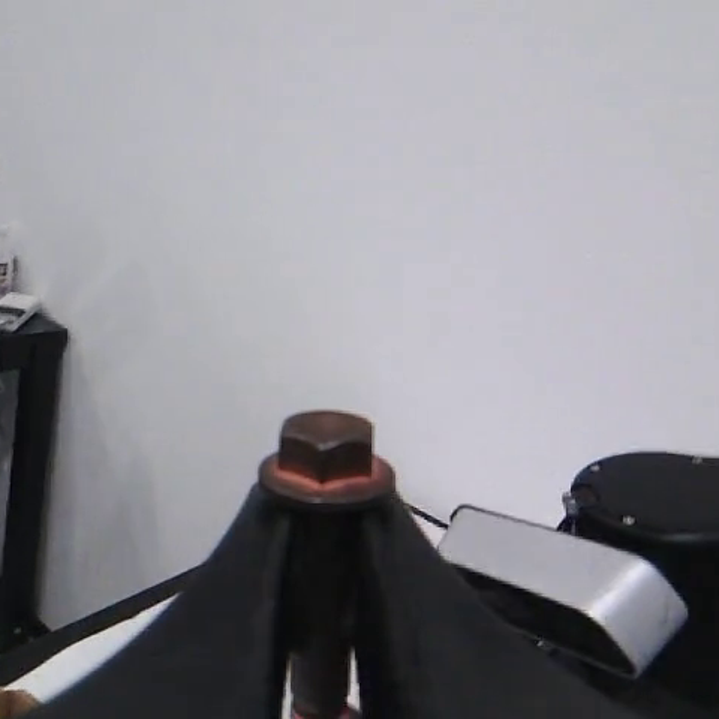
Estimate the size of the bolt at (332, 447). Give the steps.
True span ≈ 1.3 cm
Edges: (280, 447), (372, 447)
Span in pixels = 372 - 280 = 92 px
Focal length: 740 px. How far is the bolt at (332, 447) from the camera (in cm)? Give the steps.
Distance = focal length · true span / span in pixels = 740 · 1.3 / 92 = 10.5 cm
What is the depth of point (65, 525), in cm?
152.6
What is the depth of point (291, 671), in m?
0.11
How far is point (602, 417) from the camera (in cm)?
74.0
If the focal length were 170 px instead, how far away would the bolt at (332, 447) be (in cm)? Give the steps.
Distance = focal length · true span / span in pixels = 170 · 1.3 / 92 = 2.4 cm
